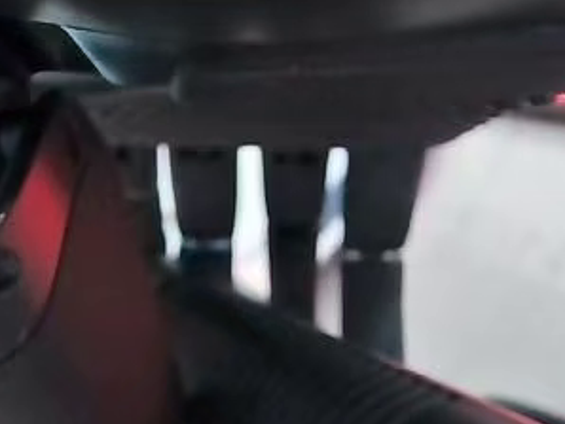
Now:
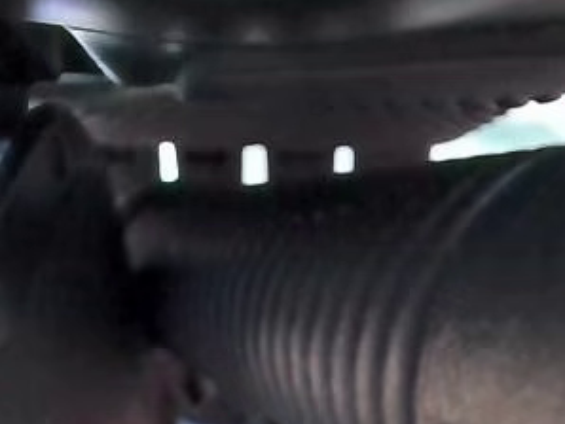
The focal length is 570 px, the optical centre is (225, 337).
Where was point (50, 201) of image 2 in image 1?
moved
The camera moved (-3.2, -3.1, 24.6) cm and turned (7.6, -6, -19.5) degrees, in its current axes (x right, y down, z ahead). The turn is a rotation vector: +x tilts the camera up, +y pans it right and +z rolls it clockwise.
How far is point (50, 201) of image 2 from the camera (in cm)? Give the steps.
Same point in image 1: it moved, so can't triangulate
Depth ≈ 6.1 cm
